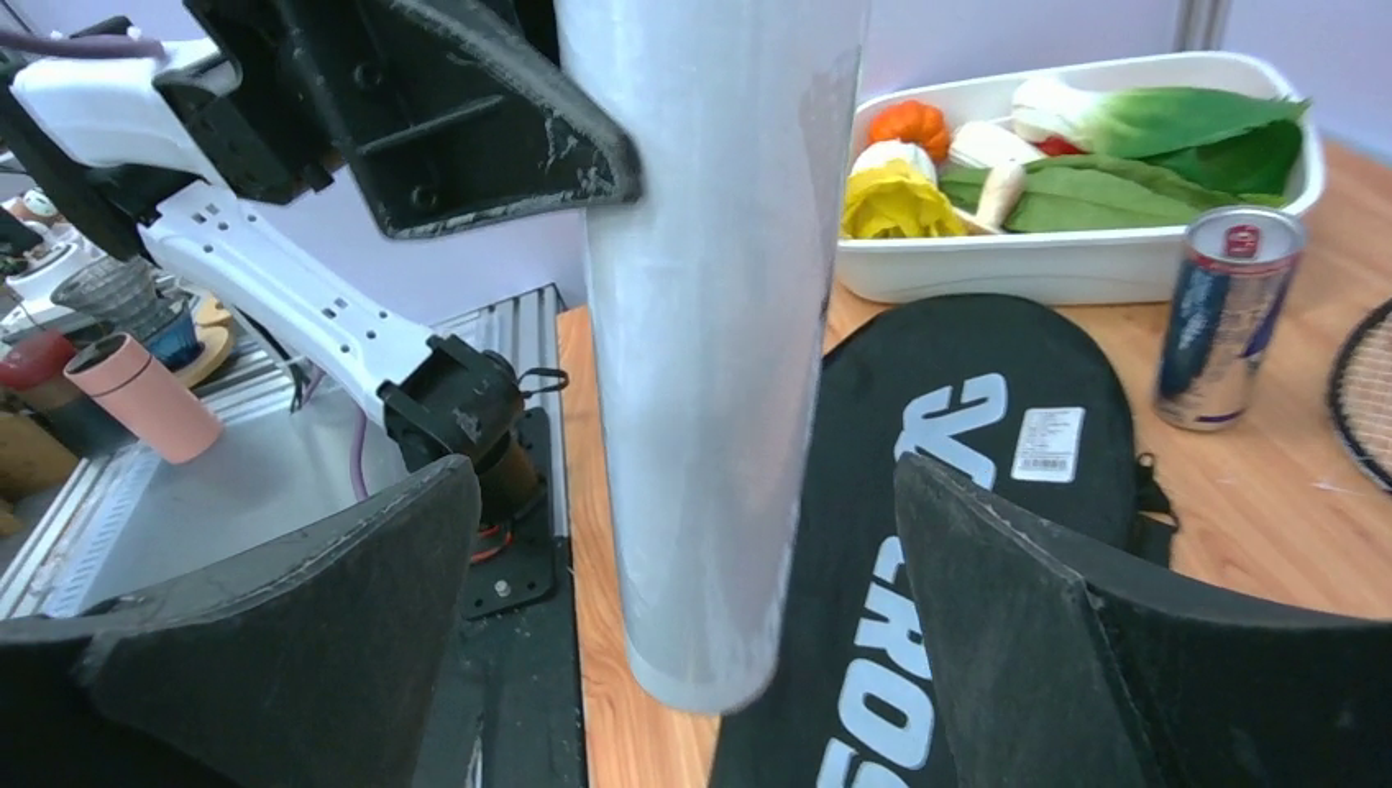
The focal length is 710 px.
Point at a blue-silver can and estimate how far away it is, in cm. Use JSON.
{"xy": [1245, 242], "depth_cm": 36.4}
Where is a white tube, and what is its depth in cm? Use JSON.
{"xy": [723, 77], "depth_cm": 12.0}
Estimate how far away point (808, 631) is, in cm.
41.7
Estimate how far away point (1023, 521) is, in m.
0.10
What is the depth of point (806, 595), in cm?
43.5
